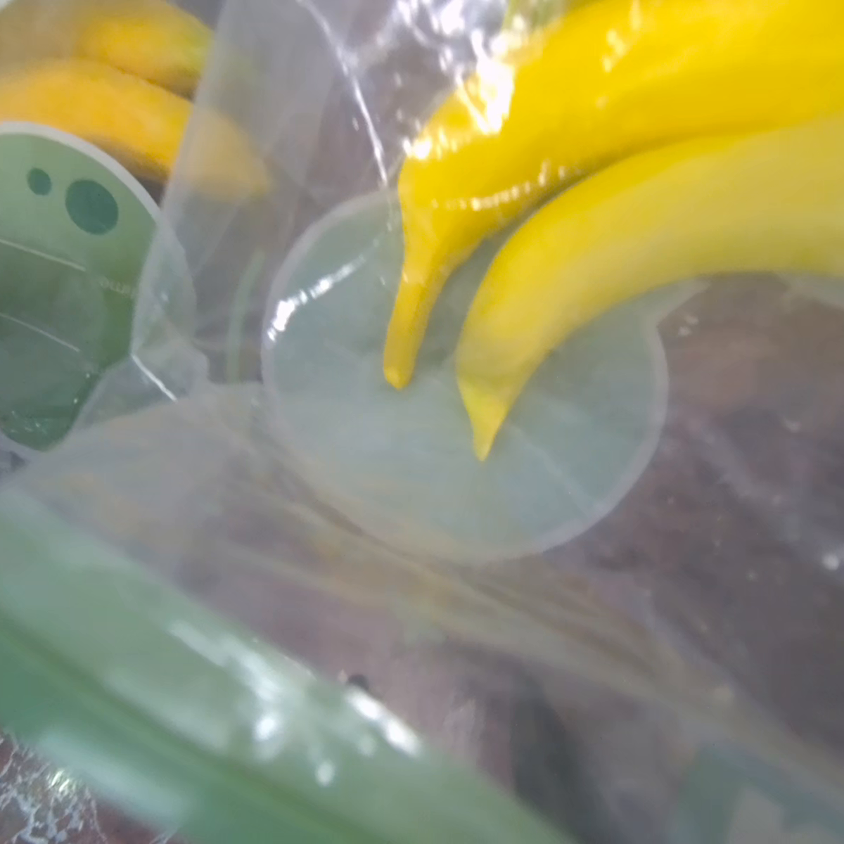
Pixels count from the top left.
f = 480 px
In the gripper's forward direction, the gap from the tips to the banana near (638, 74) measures 0.067 meters.
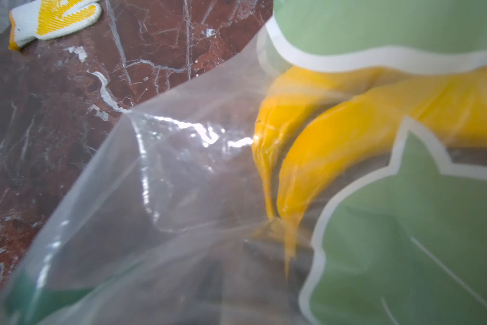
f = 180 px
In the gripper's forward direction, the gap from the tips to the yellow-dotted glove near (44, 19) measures 0.260 meters.
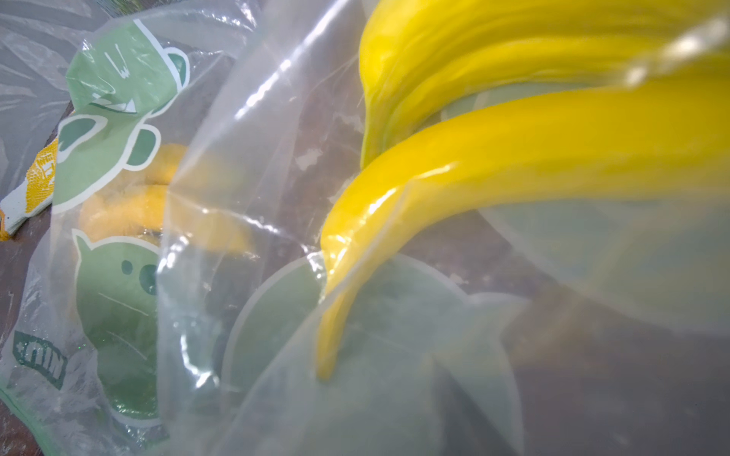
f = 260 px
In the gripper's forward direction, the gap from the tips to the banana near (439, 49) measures 0.045 meters.
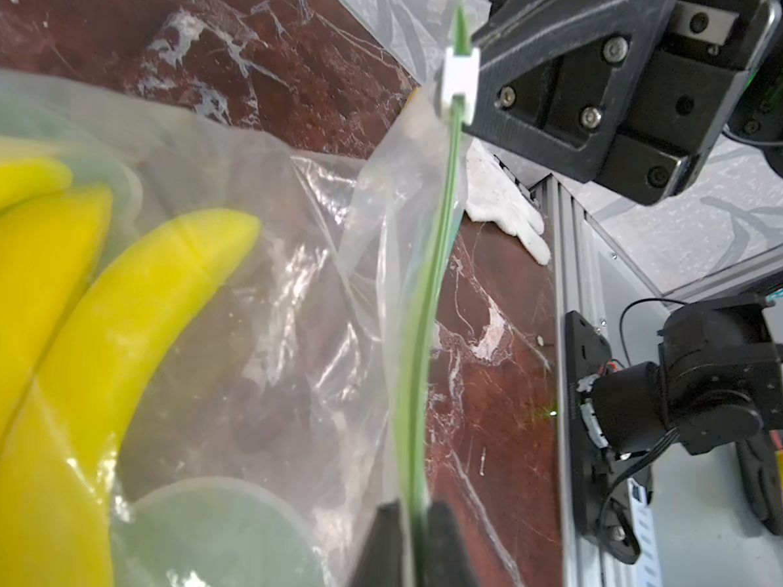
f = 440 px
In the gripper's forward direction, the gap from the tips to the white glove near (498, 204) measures 0.352 meters.
